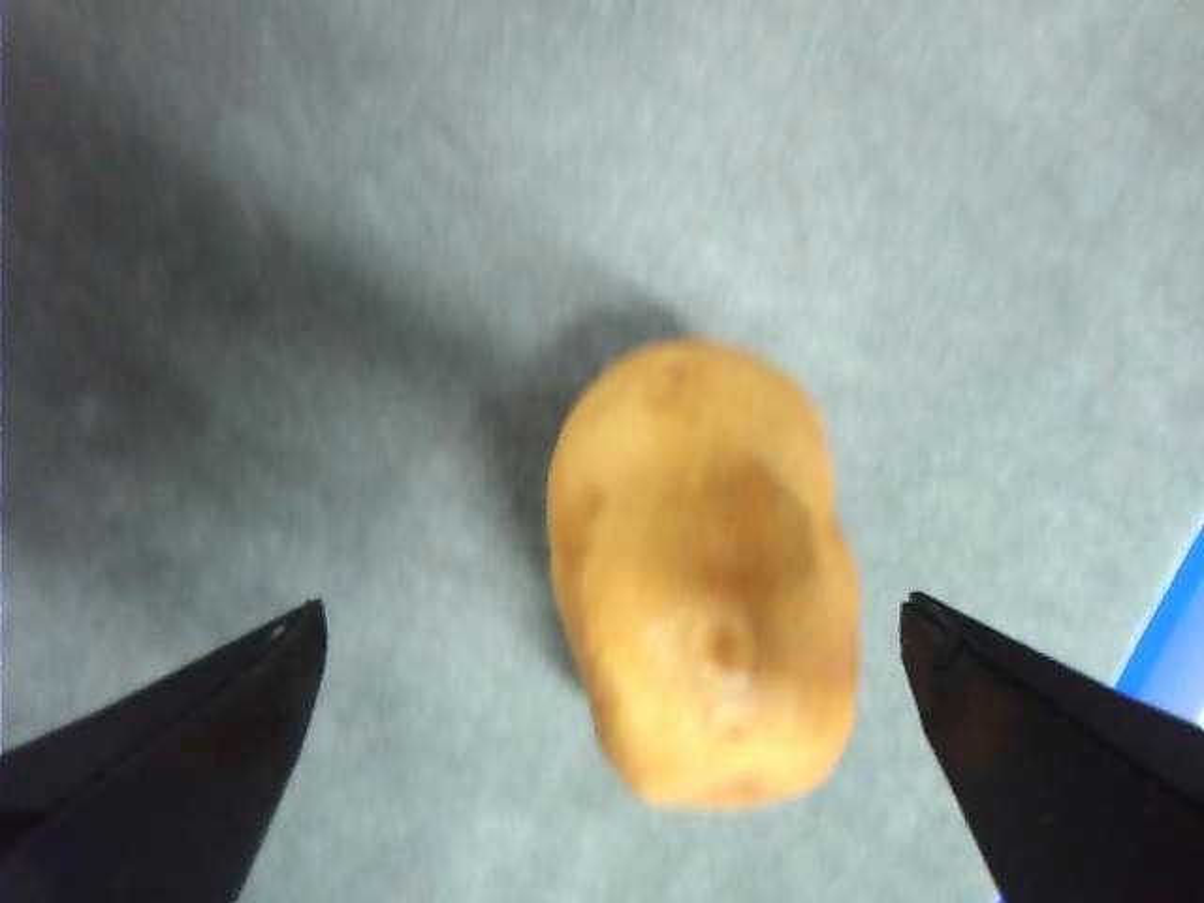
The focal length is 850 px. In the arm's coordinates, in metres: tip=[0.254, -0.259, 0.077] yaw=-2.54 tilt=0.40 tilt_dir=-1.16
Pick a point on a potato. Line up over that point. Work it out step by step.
Potato: pixel (706, 574)
Spot straight below the gripper: (608, 608)
Offset right in the picture ≈ 0.017 m
Offset up in the picture ≈ 0.007 m
Picture right, in the arm's axes = (cos(yaw), sin(yaw)) = (cos(-2.54), sin(-2.54)) = (-0.824, -0.566)
Picture up, in the arm's axes = (-sin(yaw), cos(yaw)) = (0.566, -0.824)
Move = offset right * picture right + offset up * picture up = 0.017 * (-0.824, -0.566) + 0.007 * (0.566, -0.824) = (-0.010, -0.015) m
Target = tip + move = (0.254, -0.259) + (-0.010, -0.015) = (0.244, -0.274) m
Distance to move = sqrt((-0.010)^2 + (-0.015)^2) = 0.018 m
Lined up before the move (within 0.02 m)? 0.018 < 0.02, so yes
